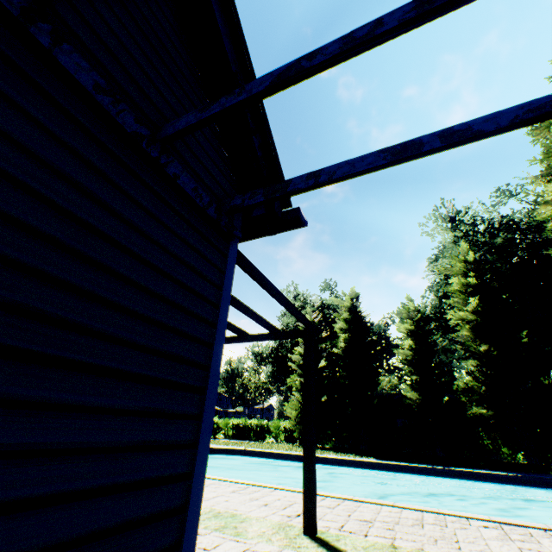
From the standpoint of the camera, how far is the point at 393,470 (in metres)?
13.8

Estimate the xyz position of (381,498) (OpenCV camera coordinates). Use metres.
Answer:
(5.16, 10.85, 13.48)

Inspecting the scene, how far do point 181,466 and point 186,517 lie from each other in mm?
290

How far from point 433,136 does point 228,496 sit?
23.3 feet

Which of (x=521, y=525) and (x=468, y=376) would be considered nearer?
(x=521, y=525)

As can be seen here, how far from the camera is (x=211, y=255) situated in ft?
7.79

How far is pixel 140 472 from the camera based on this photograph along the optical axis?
58.0 inches

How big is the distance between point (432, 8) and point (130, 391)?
2.40 meters

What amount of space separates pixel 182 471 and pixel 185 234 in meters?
1.59

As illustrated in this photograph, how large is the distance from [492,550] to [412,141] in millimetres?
5360

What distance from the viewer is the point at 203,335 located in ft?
6.94

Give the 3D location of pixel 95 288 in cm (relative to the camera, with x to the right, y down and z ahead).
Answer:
(-93, 6, 142)

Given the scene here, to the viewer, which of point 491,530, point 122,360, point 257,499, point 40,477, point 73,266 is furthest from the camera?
point 257,499

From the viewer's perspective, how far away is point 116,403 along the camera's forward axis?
1.42 meters

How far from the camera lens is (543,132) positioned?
2158cm

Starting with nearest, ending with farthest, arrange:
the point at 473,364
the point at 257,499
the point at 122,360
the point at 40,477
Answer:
the point at 40,477 → the point at 122,360 → the point at 257,499 → the point at 473,364

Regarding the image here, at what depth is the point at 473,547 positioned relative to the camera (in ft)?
12.5

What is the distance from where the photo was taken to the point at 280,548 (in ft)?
11.2

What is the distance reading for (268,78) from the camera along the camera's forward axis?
1640mm

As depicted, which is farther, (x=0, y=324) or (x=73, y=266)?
(x=73, y=266)

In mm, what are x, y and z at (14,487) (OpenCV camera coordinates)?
(-968, 783, 1021)

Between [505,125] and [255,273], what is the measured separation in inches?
109

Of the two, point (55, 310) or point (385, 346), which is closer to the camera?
point (55, 310)
